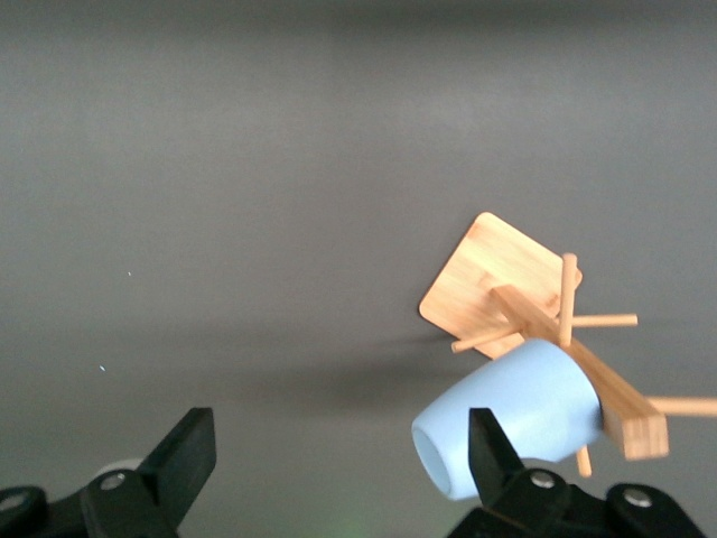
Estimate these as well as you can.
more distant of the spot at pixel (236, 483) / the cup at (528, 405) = The spot at pixel (236, 483)
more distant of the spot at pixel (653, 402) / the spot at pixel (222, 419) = The spot at pixel (222, 419)
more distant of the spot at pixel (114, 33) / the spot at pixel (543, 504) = The spot at pixel (114, 33)
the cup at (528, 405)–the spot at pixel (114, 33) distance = 62.7 centimetres
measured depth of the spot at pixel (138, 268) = 59.5 centimetres
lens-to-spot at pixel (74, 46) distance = 54.6 centimetres
